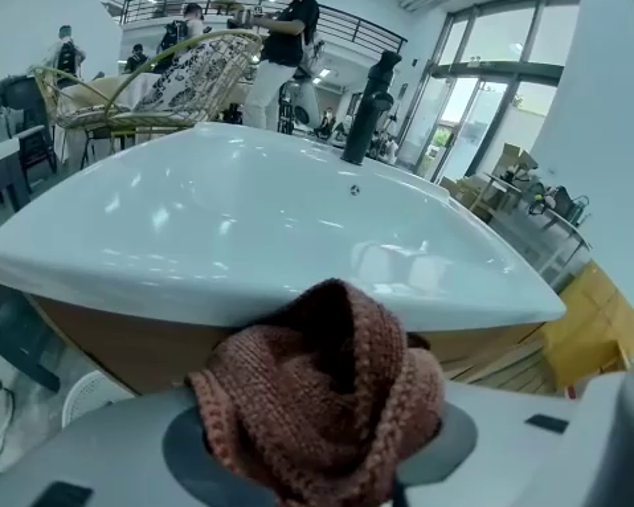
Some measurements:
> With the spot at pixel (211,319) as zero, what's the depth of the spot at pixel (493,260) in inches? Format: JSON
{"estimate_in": 6.1}
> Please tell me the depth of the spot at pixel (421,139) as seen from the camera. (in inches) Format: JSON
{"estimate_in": 129.5}
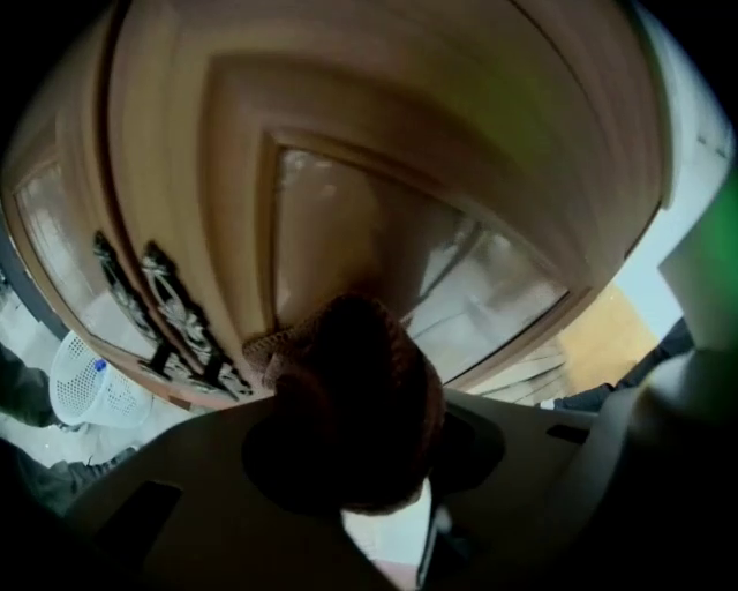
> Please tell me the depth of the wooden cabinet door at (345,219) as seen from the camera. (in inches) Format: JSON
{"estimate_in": 3.4}
